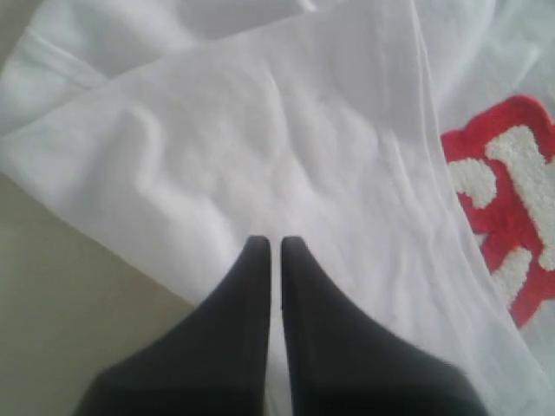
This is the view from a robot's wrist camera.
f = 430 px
- What is the depth value of the spot at pixel (276, 101)? Roughly is fine.
- About 7 inches.
- How far back from the lens is the spot at pixel (365, 261)? Roughly is fine.
- About 7 inches.
- Pick the farther one: the spot at pixel (55, 35) or the spot at pixel (464, 73).
- The spot at pixel (464, 73).
- What's the distance to the spot at pixel (284, 69) from the camera position? Roughly is fine.
- About 7 inches.
- How far apart are the spot at pixel (464, 73) and the spot at pixel (55, 35) in real space, point to point? Roughly is fine.
- About 7 inches.
- What depth does the camera see the spot at pixel (140, 64) at? Roughly is fine.
- About 7 inches.
- How far from the camera would you say the spot at pixel (127, 279) is? Roughly is fine.
- About 7 inches.
